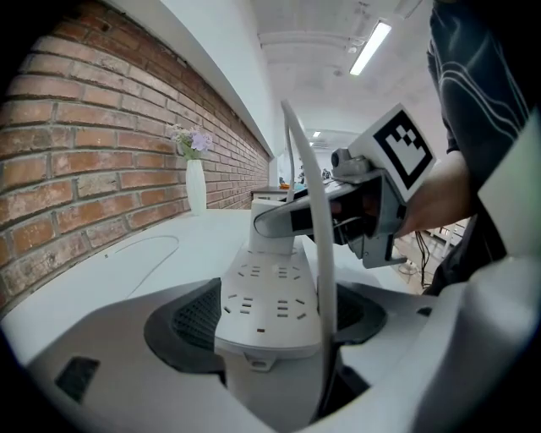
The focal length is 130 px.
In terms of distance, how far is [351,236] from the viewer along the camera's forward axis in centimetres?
13.0

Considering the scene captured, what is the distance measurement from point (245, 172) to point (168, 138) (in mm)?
965

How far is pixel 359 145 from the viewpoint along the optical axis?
92 millimetres

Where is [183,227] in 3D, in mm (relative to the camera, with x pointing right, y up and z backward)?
(-258, -35, -331)

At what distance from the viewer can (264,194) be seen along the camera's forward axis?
4.982 ft

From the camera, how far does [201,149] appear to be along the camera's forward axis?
379 mm

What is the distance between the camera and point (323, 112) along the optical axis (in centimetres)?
235.7

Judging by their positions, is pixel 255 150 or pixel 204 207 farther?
pixel 255 150

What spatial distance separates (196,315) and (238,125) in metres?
1.329

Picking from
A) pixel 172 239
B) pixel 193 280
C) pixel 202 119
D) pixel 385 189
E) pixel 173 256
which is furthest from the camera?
pixel 202 119

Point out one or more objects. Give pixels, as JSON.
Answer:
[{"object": "strip", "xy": [323, 246]}]

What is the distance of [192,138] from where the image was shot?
35.1 centimetres

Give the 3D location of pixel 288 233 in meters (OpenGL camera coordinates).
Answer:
(0.018, -0.018, -0.126)

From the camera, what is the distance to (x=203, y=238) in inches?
10.67

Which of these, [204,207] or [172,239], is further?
[204,207]

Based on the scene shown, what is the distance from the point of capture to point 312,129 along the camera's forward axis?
8.542ft

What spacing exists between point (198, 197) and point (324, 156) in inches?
194.29

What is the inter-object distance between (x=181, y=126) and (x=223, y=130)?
42.4 centimetres
